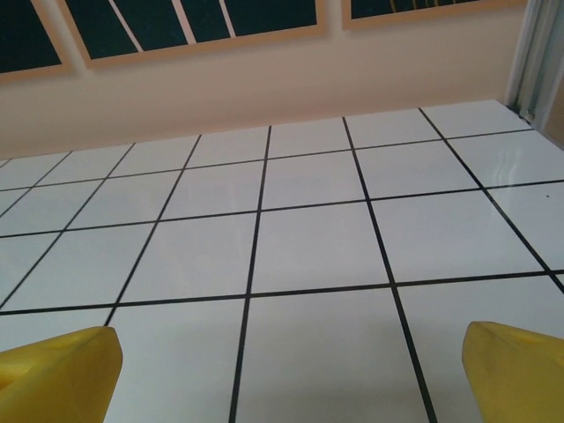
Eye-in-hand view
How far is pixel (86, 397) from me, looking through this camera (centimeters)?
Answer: 8.0
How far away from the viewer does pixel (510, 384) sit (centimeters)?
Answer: 7.4
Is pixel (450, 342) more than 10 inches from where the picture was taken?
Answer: No
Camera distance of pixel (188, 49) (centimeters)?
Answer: 46.0
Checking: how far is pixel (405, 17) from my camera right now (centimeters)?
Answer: 42.9
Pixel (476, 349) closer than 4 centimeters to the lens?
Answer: No
